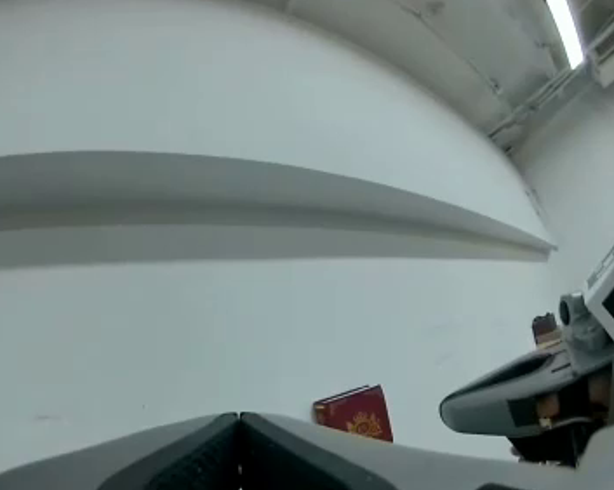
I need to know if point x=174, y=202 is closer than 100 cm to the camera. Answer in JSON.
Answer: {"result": true}
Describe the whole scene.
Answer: A wide-angle view shows a large white wall with a long pale ledge curving across it, and a lit strip light on the ceiling at the upper right. A dark red booklet with a gold emblem is near the bottom, just beyond the dark gripper tips at the lower edge. On the right is a grey mechanical device with a rounded end.
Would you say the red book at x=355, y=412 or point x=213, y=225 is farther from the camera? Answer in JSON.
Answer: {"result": "point x=213, y=225"}
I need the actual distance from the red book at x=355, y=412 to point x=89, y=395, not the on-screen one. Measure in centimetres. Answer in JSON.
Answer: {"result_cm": 53.2}
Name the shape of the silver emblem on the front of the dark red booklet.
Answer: The emblem is gold rather than silver, and it looks like a coat of arms.
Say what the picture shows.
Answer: It shows a dark red, passport-like booklet near a gripper, with a white wall behind and a grey mechanical device to the right.
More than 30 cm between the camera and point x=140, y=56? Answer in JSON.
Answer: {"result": true}
